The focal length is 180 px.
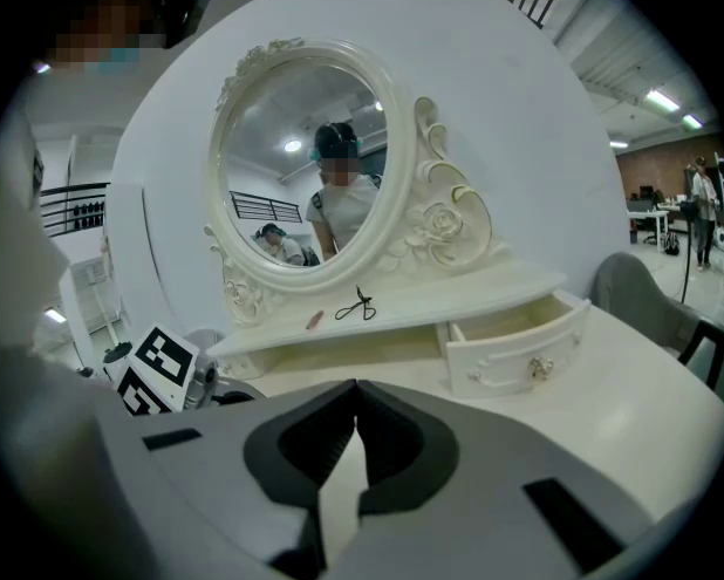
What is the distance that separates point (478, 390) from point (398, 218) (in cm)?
27.3

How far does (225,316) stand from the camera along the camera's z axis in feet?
1.81

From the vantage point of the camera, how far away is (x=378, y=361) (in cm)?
29.1

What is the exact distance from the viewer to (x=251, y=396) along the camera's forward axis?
177mm

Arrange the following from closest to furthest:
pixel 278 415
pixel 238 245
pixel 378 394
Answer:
pixel 278 415 < pixel 378 394 < pixel 238 245

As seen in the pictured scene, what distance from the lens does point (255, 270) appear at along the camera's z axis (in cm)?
38.3

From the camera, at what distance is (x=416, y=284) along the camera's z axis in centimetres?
31.9

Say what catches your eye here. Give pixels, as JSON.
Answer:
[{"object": "oval mirror", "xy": [298, 155]}]

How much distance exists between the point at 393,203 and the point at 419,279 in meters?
0.14

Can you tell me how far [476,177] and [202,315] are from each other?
1.03 metres

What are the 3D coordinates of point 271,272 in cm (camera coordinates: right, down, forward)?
(-20.9, -4.1, 37.7)

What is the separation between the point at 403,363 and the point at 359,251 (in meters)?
0.21

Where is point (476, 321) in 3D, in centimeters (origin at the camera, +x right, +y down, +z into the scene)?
(13.2, 3.6, 18.2)

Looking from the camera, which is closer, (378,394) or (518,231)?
(378,394)

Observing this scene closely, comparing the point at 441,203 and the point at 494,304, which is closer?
the point at 494,304

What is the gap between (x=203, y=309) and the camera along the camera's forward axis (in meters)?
0.59

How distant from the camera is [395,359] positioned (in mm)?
282

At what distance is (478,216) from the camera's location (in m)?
0.26
